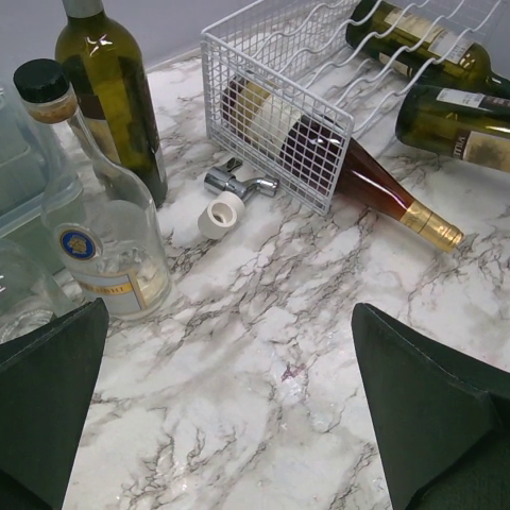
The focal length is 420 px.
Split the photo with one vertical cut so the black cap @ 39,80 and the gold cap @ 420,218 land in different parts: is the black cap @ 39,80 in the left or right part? left
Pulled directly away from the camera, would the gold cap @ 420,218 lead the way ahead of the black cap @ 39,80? yes
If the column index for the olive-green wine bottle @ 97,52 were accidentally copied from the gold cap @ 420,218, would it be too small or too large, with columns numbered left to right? too large
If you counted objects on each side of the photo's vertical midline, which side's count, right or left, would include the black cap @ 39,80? left
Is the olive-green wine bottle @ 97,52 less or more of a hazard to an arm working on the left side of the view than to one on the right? more
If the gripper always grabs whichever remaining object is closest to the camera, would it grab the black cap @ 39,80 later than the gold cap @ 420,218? no
